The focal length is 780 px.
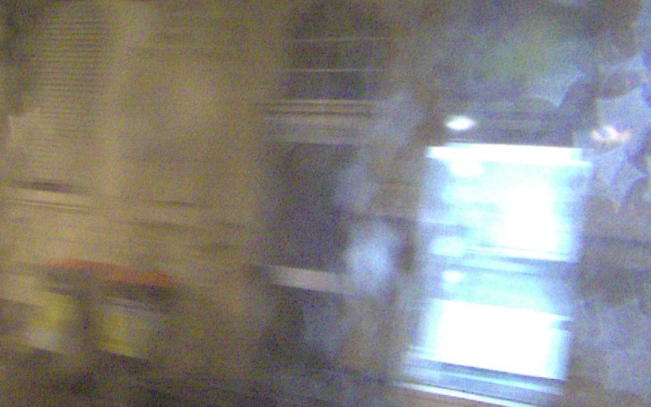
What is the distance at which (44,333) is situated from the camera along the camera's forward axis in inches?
246

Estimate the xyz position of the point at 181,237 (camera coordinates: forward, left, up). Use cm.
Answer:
(729, 136, -30)

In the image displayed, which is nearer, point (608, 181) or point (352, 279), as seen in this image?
point (608, 181)

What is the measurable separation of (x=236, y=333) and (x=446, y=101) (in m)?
2.67

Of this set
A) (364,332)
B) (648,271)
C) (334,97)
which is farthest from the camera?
(334,97)

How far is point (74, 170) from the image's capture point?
7.90m

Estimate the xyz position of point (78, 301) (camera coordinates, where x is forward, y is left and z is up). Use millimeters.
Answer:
(6243, 2039, -776)

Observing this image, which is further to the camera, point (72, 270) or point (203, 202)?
point (203, 202)

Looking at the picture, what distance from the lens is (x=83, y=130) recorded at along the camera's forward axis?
25.9 feet

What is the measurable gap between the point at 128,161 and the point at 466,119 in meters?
3.13

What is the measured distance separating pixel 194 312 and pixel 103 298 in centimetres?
95

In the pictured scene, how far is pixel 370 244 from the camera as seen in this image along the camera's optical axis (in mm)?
6799

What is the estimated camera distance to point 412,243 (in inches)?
262

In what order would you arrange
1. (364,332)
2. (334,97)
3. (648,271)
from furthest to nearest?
(334,97)
(364,332)
(648,271)

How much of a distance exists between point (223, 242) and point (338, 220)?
41.9 inches

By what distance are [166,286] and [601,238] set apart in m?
3.33

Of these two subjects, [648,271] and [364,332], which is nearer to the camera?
[648,271]

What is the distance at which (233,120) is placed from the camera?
7297 millimetres

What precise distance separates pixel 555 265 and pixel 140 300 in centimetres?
326

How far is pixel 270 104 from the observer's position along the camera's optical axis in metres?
7.45

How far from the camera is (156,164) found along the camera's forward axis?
7510 millimetres

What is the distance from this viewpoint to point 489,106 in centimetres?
687

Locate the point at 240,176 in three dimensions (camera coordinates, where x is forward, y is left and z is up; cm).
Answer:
(725, 78, 24)
